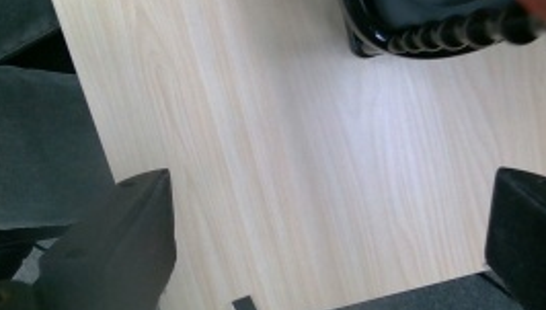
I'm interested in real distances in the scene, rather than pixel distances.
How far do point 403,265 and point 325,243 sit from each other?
87mm

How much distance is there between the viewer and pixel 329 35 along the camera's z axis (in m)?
0.409

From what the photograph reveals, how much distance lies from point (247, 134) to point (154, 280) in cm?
34.0

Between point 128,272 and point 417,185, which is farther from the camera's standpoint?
point 417,185

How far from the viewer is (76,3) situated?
15.81 inches

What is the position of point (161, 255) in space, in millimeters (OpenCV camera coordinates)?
(-23, 21, 95)

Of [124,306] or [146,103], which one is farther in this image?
[146,103]

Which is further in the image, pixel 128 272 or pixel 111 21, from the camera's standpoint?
pixel 111 21

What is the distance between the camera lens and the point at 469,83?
1.375 feet

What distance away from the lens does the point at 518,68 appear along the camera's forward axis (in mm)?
416

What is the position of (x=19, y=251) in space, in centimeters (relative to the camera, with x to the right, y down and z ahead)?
(-37.8, 14.5, 67.7)

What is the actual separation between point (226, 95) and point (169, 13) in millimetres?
88

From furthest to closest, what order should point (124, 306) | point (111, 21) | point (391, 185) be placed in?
point (391, 185) → point (111, 21) → point (124, 306)

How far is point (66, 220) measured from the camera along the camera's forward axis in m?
0.543

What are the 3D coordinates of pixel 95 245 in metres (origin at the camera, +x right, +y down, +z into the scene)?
(-0.028, 0.014, 0.071)

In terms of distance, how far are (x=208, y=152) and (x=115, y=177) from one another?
92 mm

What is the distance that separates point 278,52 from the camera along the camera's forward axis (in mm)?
412

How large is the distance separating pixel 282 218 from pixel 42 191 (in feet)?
0.918

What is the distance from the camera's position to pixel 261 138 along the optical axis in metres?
0.429

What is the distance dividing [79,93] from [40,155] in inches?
3.33

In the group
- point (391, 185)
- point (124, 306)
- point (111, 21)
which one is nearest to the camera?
point (124, 306)

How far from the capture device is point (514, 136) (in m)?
0.431

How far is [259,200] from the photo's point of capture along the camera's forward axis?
1.446 feet
